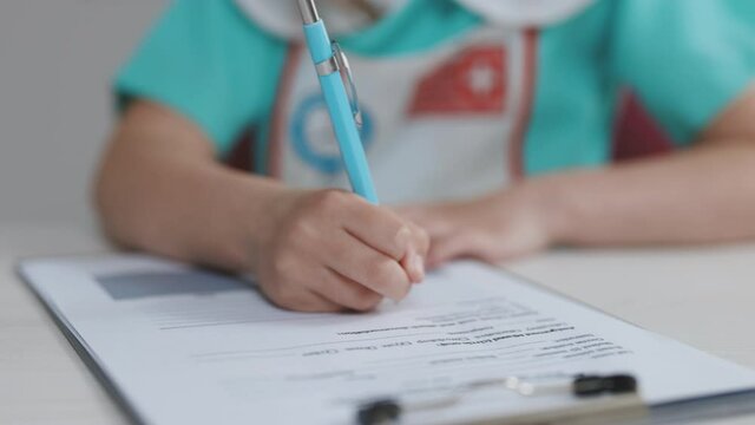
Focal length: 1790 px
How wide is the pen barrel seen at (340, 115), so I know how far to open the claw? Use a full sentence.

The estimated width of the pen barrel seen at (340, 115) is 0.9 centimeters.

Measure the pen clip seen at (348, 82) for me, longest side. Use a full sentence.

Taking its longest dimension, the pen clip seen at (348, 82) measures about 3.8 centimeters.

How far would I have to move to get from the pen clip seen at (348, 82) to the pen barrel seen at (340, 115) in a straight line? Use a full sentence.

The segment joining the pen clip seen at (348, 82) and the pen barrel seen at (340, 115) has a length of 1.6 centimeters.

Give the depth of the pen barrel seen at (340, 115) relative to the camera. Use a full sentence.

The camera depth at the pen barrel seen at (340, 115) is 75.9 centimeters.

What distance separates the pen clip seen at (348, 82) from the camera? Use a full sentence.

In camera coordinates, the pen clip seen at (348, 82) has a depth of 76.6 centimeters.

